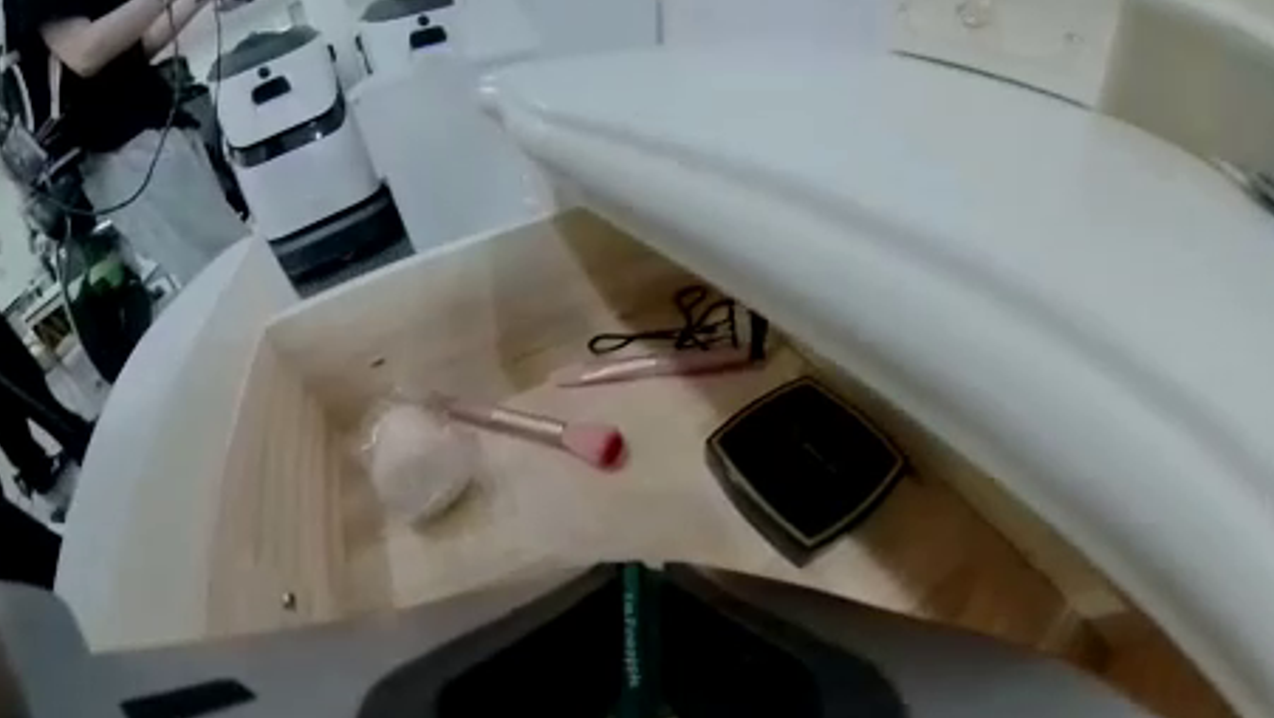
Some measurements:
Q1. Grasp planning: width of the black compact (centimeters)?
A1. I'd estimate 6.5 centimetres.

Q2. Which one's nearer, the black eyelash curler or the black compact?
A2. That would be the black compact.

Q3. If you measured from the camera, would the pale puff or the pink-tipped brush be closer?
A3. The pale puff sits closer.

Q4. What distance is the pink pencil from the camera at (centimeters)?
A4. Depth: 22.0 centimetres.

